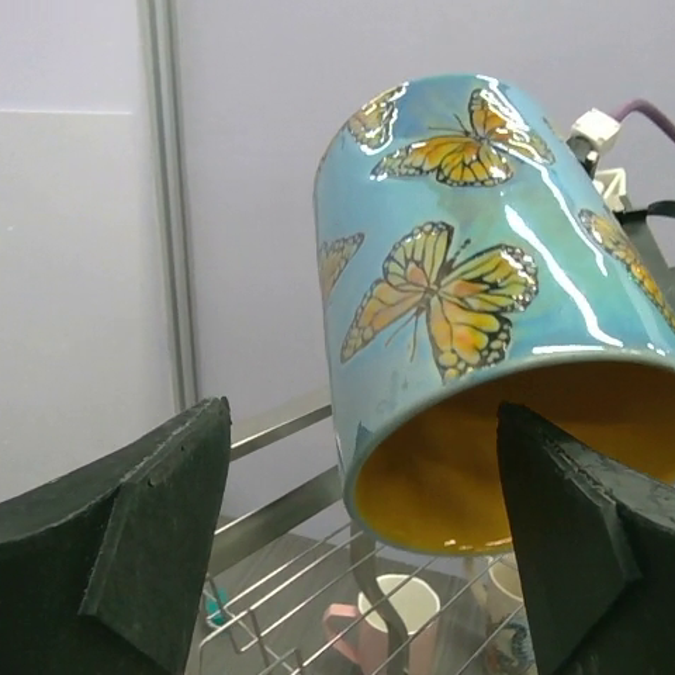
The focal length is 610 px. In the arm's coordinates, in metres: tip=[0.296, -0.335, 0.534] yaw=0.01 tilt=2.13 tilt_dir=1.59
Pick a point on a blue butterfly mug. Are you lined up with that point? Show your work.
Blue butterfly mug: at (494, 303)
Going straight down, the gripper lands at: (362, 414)
Error right in the picture ≈ 0.026 m
Error up in the picture ≈ -0.019 m (measured parallel to the ground, though from here the point appears above the landing spot)
Picture right, in the arm's axes = (cos(yaw), sin(yaw)) = (cos(0.01), sin(0.01)) = (1.000, 0.010)
Picture up, in the arm's axes = (-sin(yaw), cos(yaw)) = (-0.010, 1.000)
Move = error right × picture right + error up × picture up = 0.026 × (1.000, 0.010) + (-0.019) × (-0.010, 1.000) = (0.026, -0.019) m
Target = tip + move = (0.296, -0.335) + (0.026, -0.019) = (0.322, -0.354) m
Distance to move = √(0.026² + (-0.019)²) = 0.032 m
Lined up (within 0.02 m)? 0.032 ≥ 0.02, so no
